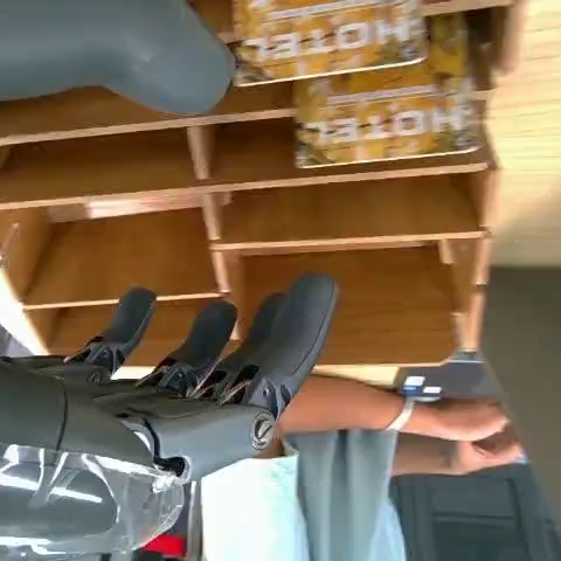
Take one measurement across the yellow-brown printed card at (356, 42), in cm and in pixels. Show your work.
Physical span ≈ 5.3 cm
Opposite edges: (240, 42), (426, 42)
Apparent span = 426 - 240 = 186 px
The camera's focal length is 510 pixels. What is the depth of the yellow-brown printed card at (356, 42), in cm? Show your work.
Depth = focal length * physical span / apparent span = 510 * 5.3 / 186 = 14.5 cm
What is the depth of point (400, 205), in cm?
19.7
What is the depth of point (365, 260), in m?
0.246
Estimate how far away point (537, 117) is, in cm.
26.3
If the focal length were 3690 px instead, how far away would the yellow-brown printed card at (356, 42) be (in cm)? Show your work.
Depth = focal length * physical span / apparent span = 3690 * 5.3 / 186 = 105.1 cm
